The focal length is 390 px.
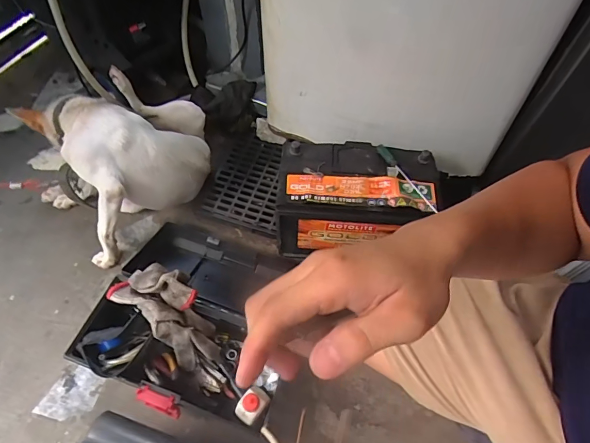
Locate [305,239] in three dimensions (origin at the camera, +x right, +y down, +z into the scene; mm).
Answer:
(21, 37, 785)

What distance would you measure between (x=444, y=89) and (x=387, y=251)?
0.571 meters

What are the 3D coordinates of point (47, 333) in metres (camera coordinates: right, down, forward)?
(-0.500, 0.226, 0.786)

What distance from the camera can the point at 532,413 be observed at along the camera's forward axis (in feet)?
1.380

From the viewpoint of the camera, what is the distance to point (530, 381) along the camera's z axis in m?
0.428

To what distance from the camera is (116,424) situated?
0.540 metres

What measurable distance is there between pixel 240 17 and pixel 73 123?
517 mm

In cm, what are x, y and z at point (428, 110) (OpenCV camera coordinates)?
(26.3, -21.8, 76.7)

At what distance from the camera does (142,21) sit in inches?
39.61

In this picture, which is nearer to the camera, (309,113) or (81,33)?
(309,113)

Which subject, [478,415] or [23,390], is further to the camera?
[23,390]

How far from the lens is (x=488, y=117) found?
772mm

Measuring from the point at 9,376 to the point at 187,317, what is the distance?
1.236ft

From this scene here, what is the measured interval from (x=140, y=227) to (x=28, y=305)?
0.273 metres

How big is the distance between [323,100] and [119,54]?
58.6cm

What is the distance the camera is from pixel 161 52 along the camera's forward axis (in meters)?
1.079

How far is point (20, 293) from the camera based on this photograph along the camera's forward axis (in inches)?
32.75

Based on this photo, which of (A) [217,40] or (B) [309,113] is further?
(A) [217,40]

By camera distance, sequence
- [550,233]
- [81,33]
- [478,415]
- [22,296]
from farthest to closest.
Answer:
[81,33]
[22,296]
[478,415]
[550,233]

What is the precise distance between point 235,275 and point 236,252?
5.3 cm

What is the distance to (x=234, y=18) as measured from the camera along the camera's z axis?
1.022 metres

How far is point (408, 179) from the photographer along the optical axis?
0.715 m

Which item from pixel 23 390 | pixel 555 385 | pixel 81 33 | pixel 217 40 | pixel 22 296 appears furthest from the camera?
pixel 217 40
